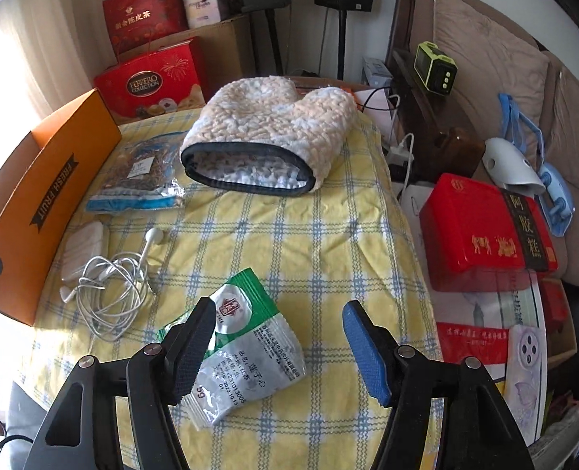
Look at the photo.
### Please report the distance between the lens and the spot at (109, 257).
17.5 cm

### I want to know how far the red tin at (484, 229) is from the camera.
19.1 cm

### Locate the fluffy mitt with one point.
(274, 142)

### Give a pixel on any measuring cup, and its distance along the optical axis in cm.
I can't tell, because I don't see any measuring cup.

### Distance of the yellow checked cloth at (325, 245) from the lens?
17.6 cm

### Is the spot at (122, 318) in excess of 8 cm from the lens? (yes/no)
Yes

